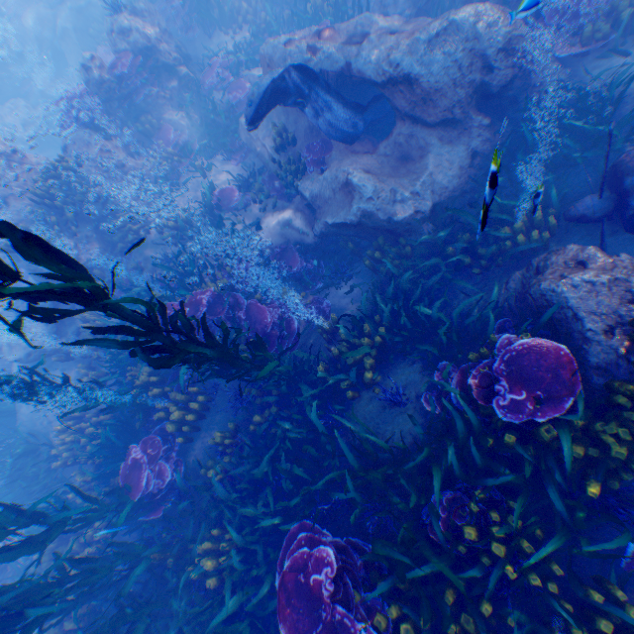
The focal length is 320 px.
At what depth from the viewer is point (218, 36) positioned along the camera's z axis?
1127cm

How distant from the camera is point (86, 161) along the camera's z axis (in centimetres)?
898

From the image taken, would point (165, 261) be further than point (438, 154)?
Yes

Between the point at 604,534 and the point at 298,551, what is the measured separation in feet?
12.4

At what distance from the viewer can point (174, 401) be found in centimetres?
730

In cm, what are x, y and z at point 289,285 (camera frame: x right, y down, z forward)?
(-73, -84, 853)

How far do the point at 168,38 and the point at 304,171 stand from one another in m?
7.04

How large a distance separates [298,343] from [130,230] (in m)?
6.50

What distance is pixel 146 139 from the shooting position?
1050 centimetres

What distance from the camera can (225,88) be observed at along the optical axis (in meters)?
10.5

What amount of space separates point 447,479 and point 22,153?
1319cm

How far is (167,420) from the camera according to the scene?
23.6ft

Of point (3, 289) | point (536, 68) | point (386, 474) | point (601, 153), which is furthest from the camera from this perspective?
point (536, 68)

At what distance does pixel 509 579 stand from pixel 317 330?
4.92m

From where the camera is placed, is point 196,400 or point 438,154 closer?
point 438,154

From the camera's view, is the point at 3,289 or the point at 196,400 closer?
the point at 3,289

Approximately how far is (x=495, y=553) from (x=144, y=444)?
6808mm

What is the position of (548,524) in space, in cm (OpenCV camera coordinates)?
(283, 254, 388)

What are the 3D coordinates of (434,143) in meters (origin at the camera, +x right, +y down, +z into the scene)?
(2.50, -3.70, 6.74)

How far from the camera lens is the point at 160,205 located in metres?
10.0

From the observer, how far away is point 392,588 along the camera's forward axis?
4191 mm

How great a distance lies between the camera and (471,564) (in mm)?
4074

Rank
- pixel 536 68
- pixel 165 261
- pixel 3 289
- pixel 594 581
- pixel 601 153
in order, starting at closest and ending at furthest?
1. pixel 3 289
2. pixel 594 581
3. pixel 601 153
4. pixel 536 68
5. pixel 165 261
